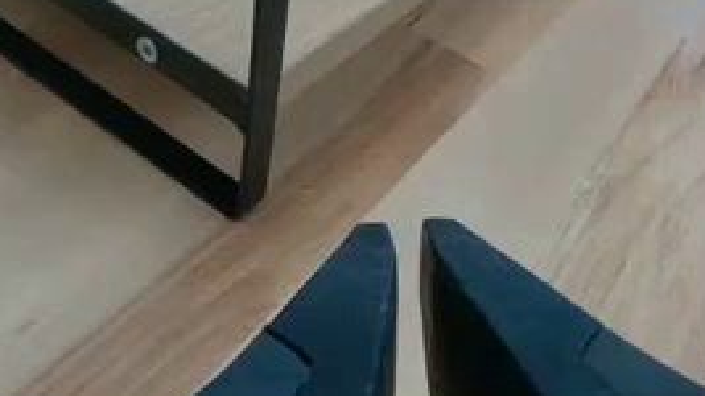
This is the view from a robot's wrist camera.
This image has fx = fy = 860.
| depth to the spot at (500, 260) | 9.4 centimetres |
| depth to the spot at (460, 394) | 8.5 centimetres |
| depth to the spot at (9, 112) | 24.0 centimetres |
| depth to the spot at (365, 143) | 25.8 centimetres |
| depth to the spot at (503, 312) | 8.0 centimetres |
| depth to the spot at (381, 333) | 7.5 centimetres |
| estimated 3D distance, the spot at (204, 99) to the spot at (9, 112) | 7.1 centimetres |
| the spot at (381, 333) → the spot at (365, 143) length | 18.5 centimetres |
